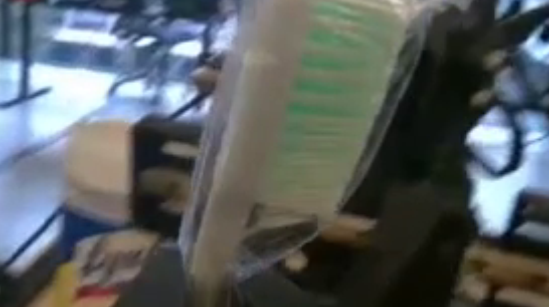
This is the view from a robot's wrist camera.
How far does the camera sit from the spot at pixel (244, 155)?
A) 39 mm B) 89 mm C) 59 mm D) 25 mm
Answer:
B) 89 mm
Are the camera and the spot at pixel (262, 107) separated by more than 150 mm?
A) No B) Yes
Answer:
A) No
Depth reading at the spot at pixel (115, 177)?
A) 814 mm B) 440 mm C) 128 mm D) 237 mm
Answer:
B) 440 mm
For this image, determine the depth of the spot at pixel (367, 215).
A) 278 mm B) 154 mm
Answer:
A) 278 mm
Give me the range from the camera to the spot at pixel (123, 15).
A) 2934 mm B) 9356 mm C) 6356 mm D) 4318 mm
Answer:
D) 4318 mm
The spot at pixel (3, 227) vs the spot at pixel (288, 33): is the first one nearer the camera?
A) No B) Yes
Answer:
A) No
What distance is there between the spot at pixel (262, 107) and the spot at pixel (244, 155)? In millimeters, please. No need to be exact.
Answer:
7 mm
